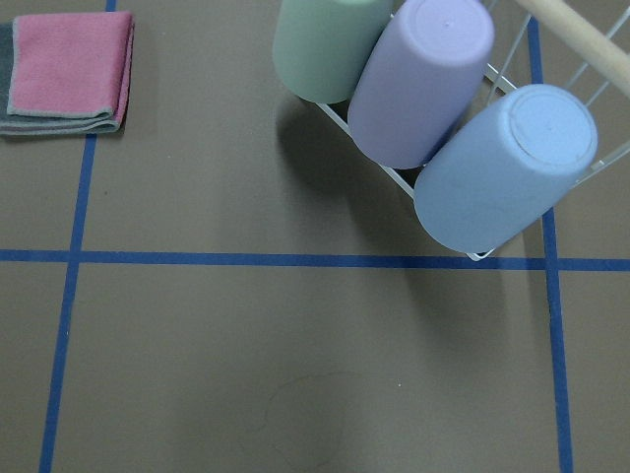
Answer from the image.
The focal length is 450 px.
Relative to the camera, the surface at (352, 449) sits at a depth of 0.351 metres.
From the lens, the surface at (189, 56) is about 0.422 metres away.
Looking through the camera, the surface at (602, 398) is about 0.351 metres away.
